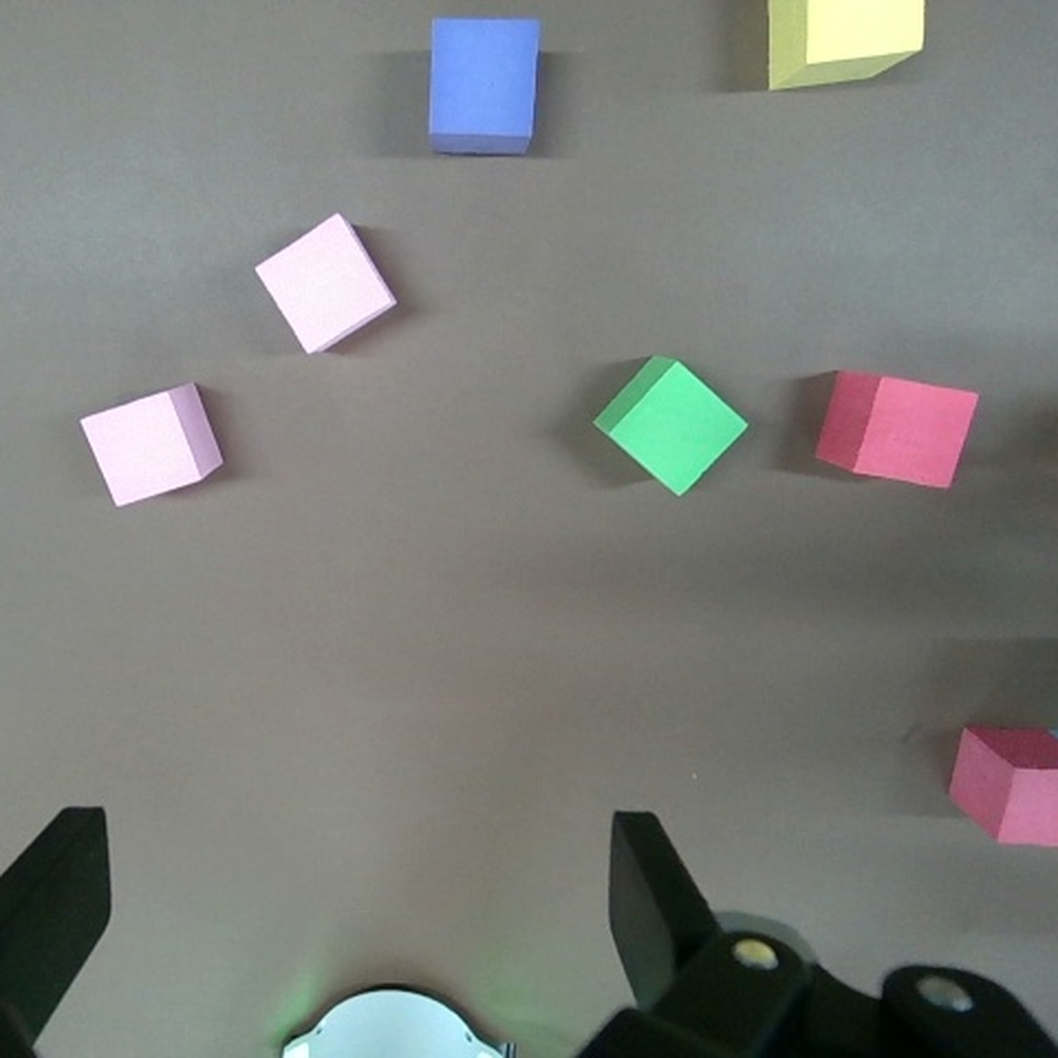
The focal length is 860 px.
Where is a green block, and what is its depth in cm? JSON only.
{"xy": [666, 419], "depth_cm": 52.6}
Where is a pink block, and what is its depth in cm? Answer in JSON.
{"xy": [153, 441], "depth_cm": 54.0}
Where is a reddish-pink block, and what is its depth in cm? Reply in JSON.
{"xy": [1019, 783], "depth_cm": 57.5}
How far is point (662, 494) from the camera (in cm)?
59.8
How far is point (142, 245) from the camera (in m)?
0.57
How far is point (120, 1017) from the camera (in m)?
0.73
